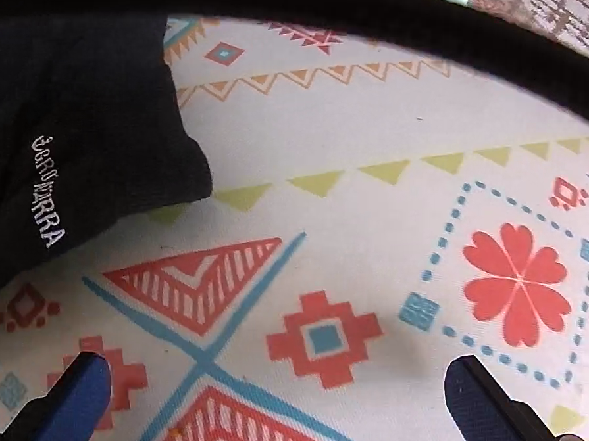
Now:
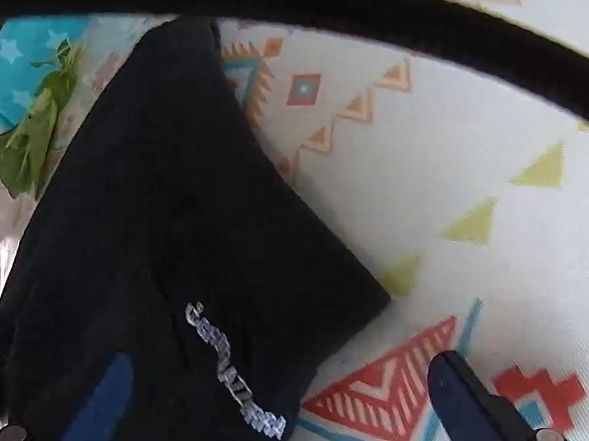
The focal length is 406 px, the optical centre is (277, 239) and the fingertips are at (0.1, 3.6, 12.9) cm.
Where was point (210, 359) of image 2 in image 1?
[30, 184]
